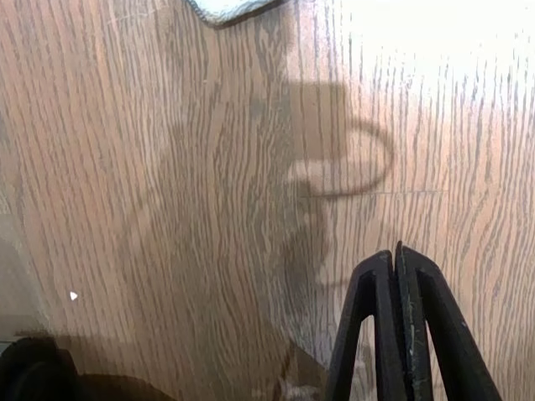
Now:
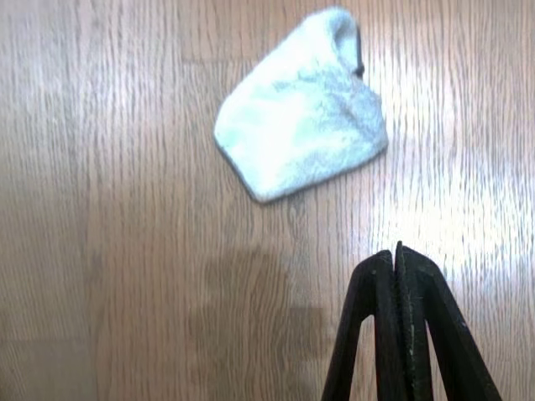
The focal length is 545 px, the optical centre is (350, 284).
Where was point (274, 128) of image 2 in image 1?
out of view
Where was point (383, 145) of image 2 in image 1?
out of view
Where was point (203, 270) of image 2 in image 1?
[144, 123]
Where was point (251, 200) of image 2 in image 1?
[200, 20]
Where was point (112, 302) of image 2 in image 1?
[29, 167]
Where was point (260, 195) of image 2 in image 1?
[213, 14]
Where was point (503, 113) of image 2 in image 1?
out of view
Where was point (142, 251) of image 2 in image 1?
[53, 96]
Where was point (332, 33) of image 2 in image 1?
out of view
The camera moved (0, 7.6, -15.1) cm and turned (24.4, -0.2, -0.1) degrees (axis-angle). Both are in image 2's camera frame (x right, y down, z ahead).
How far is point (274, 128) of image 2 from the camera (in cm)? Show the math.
Same point in image 1: out of view, so can't triangulate
Estimated depth ≈ 54.4 cm
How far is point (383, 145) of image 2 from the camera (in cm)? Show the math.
Same point in image 1: out of view, so can't triangulate
Estimated depth ≈ 56.5 cm
